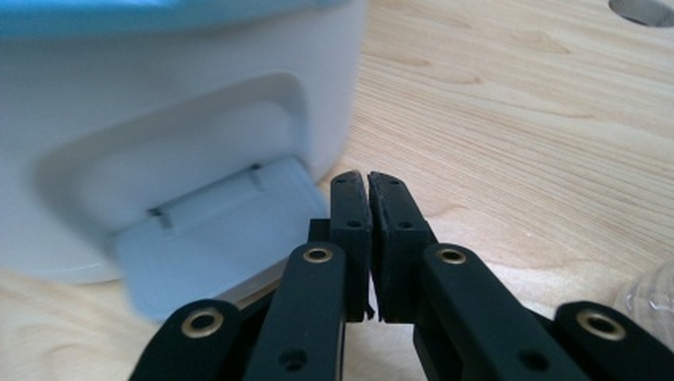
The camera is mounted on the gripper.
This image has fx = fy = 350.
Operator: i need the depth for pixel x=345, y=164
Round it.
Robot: 17 cm.
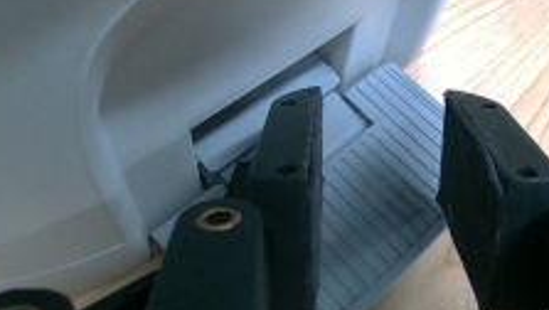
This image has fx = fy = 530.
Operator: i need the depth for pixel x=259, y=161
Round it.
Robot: 8 cm.
